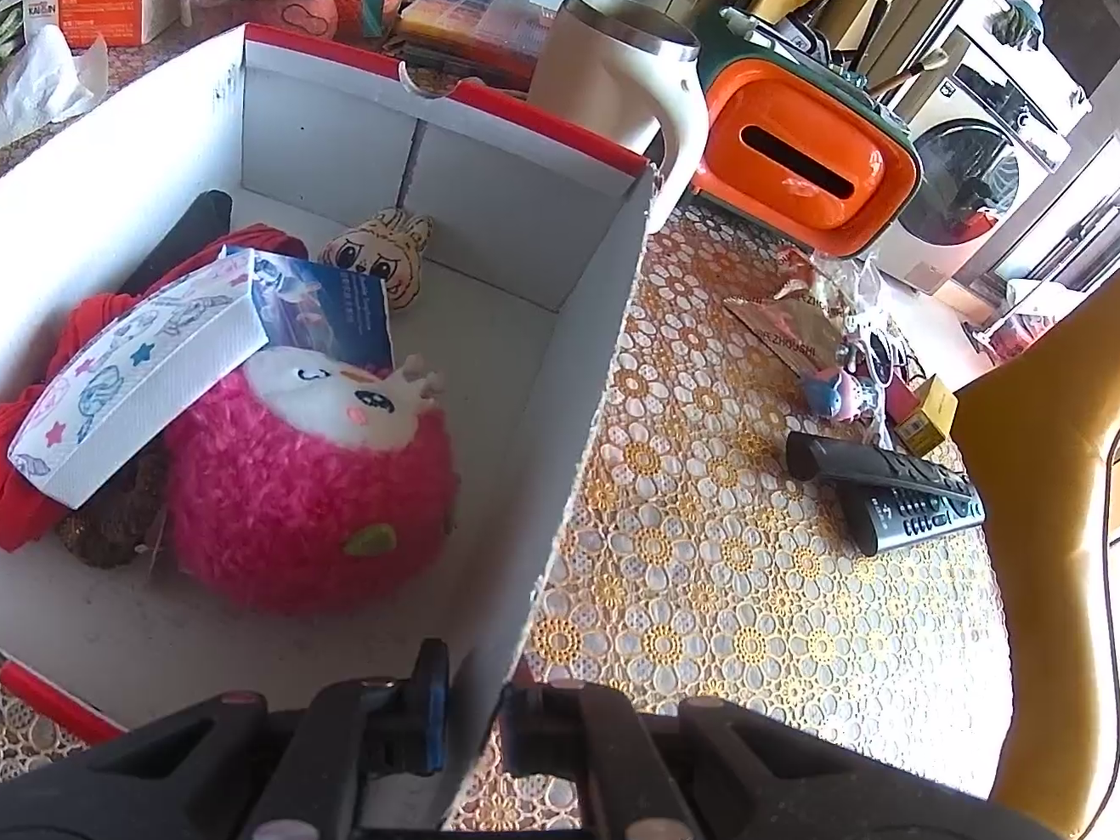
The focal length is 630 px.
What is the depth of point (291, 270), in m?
0.234
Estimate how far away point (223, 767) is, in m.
0.067
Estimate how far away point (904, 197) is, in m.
0.356
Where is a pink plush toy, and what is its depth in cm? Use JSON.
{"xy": [311, 476], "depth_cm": 16.4}
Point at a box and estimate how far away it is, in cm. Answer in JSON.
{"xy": [538, 207], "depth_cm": 26.7}
